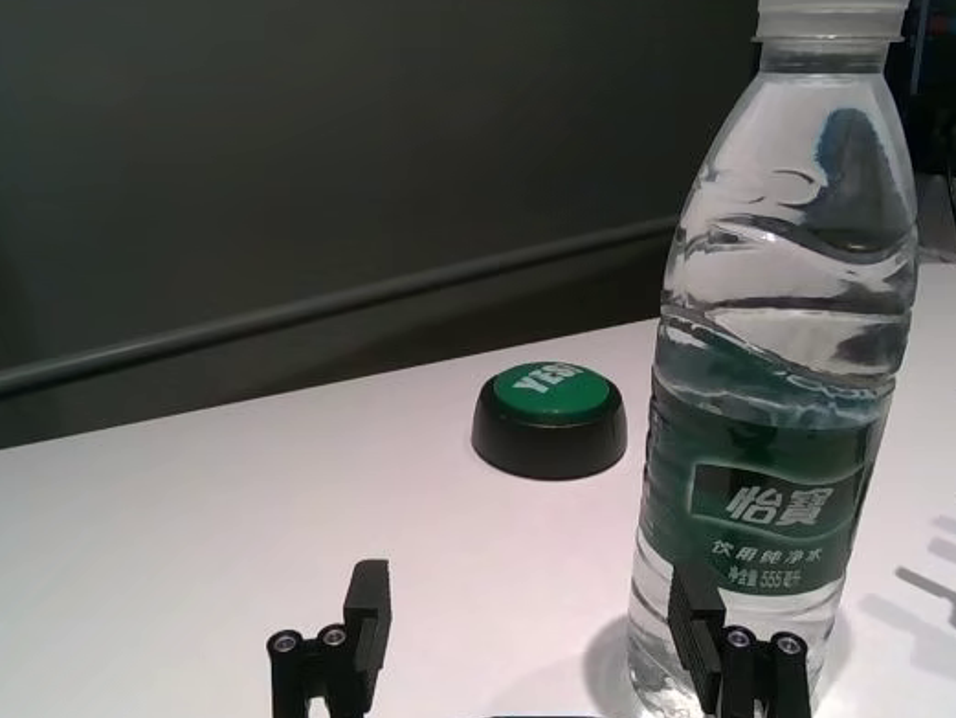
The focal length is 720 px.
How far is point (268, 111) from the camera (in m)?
0.789
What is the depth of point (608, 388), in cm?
39.5
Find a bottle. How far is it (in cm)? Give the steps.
Position in the image: (789, 269)
Endpoints: (660, 317), (899, 358)
Size in the image = sqrt((899 - 660)^2 + (358 - 317)^2) = 242 px
Real size ≈ 6.2 cm
Distance = focal length * real size / size in the image = 720 * 6.2 / 242 = 18.4 cm
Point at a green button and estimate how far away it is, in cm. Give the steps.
Position in the image: (549, 392)
Endpoints: (496, 392), (610, 392)
Size in the image = 610 - 496 = 114 px
Real size ≈ 6.2 cm
Distance = focal length * real size / size in the image = 720 * 6.2 / 114 = 39.2 cm
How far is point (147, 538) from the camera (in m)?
0.335
